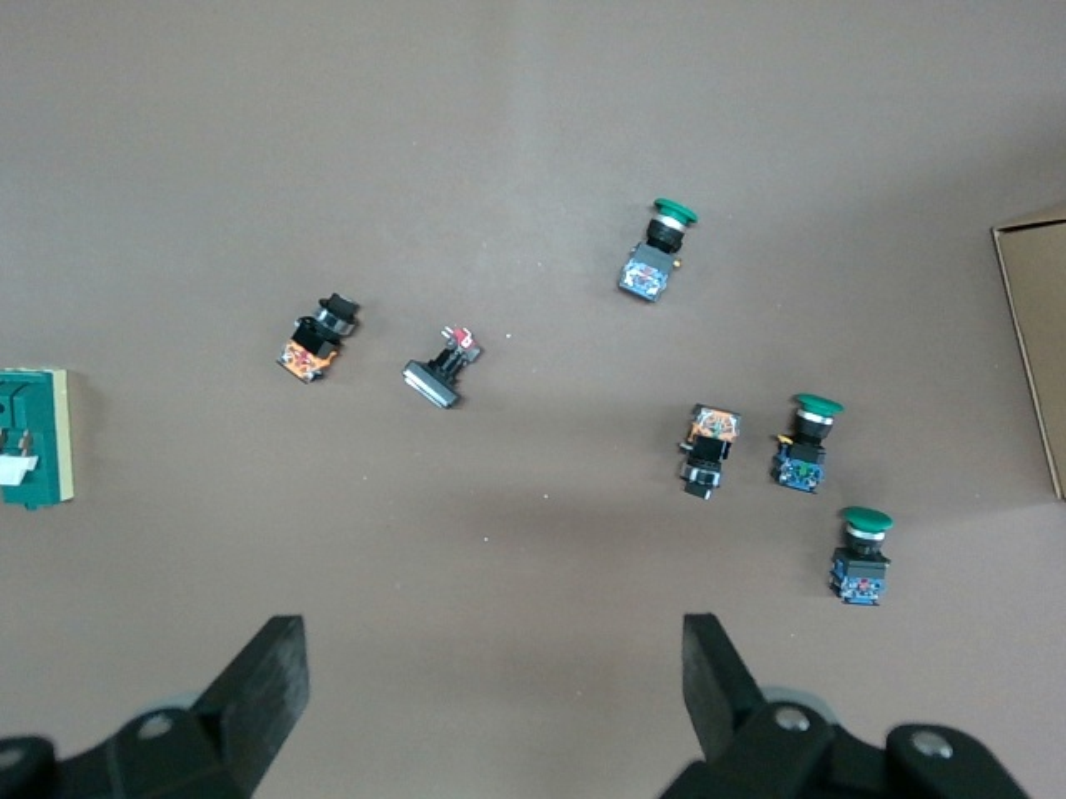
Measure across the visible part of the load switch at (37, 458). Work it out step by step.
Actual size ≈ 12.2 cm
Opposite edges: (37, 370), (37, 508)
Size in the image = 508 - 370 = 138 px
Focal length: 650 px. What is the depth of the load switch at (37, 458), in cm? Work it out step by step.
Depth = focal length * actual size / size in the image = 650 * 12.2 / 138 = 57.5 cm
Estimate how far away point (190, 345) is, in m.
0.57
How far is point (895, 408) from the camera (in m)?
0.55
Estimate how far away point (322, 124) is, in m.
0.54
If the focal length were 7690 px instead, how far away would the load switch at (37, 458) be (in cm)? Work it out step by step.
Depth = focal length * actual size / size in the image = 7690 * 12.2 / 138 = 679.8 cm
